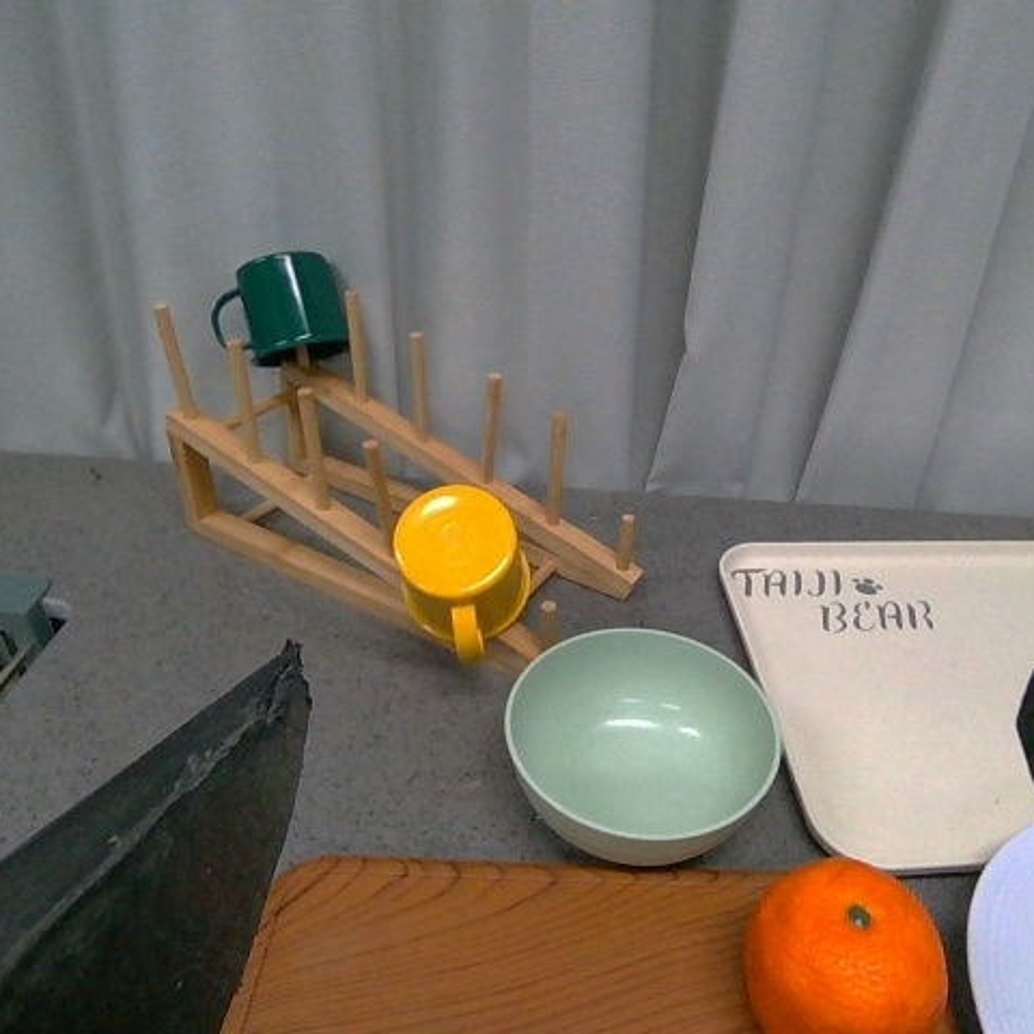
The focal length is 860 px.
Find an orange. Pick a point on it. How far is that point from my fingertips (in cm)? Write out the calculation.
Where the fingertips would meet: at (666, 686), depth ≈ 10.2 cm
Orange: at (847, 953), depth ≈ 30.7 cm
Ahead = object depth − fingertip depth = 30.7 − 10.2 = 20.5 cm
Right of the fingertips ≈ 8.6 cm
Down from the fingertips ≈ 13.4 cm
Straight-line distance = √(ahead² + right² + down²) = √(20.5² + 8.6² + 13.4²) = 26.0 cm
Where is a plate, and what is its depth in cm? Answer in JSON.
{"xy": [1007, 966], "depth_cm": 35.9}
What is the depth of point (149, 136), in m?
0.585
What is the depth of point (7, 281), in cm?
63.8
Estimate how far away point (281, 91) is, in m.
0.575
